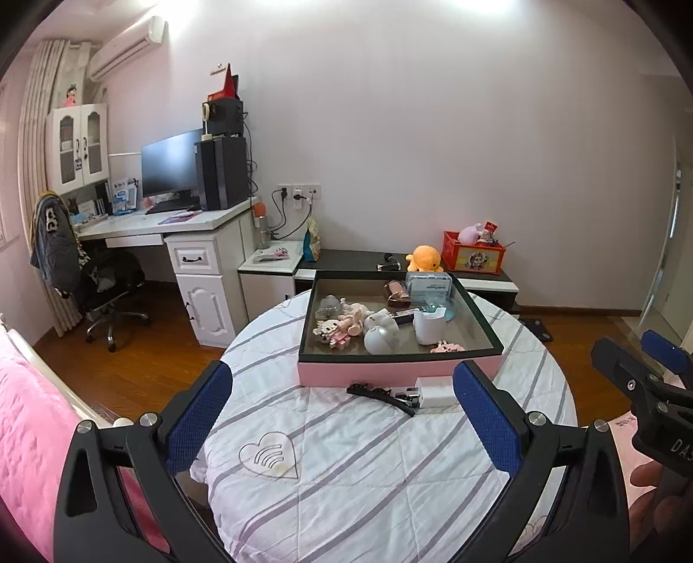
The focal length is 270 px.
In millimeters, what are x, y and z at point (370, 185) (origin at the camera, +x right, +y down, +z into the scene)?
(172, -555, 1408)

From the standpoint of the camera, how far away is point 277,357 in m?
0.383

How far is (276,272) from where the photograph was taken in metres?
1.283

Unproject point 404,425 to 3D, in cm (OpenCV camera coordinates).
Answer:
(7.7, 16.9, 28.2)

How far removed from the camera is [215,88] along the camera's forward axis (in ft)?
3.201

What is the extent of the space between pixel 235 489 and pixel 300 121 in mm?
1548

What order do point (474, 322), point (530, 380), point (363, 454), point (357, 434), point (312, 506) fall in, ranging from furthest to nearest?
1. point (474, 322)
2. point (530, 380)
3. point (357, 434)
4. point (363, 454)
5. point (312, 506)

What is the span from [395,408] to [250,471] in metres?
0.191

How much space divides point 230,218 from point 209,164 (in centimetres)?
29.6

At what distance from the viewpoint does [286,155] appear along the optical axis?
4.483ft

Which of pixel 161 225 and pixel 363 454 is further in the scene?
pixel 161 225

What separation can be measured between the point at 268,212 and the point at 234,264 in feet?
1.417

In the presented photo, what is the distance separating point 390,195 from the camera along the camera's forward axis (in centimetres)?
142.4

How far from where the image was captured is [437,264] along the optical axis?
1.283m

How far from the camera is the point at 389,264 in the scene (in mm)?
1351

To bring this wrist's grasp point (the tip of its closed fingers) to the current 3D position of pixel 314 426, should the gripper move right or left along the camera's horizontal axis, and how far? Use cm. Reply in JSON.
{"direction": "left", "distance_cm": 3.0}

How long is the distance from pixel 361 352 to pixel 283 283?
97.3cm

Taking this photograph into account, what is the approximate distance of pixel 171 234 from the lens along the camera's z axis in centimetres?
107.3

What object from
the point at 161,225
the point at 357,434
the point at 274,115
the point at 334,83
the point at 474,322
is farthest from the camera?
the point at 274,115

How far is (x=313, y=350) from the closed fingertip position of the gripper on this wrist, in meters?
0.277

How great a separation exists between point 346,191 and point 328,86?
24.65 inches

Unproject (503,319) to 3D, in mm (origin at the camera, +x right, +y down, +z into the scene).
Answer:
(324, 69, 457)

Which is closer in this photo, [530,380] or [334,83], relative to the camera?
[530,380]

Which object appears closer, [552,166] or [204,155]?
[204,155]

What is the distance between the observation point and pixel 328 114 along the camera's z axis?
1.238 metres

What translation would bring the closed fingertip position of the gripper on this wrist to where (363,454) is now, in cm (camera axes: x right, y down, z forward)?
(2.6, 15.0, 11.7)

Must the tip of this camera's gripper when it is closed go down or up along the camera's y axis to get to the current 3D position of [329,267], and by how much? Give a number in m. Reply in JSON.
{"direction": "up", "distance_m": 0.124}
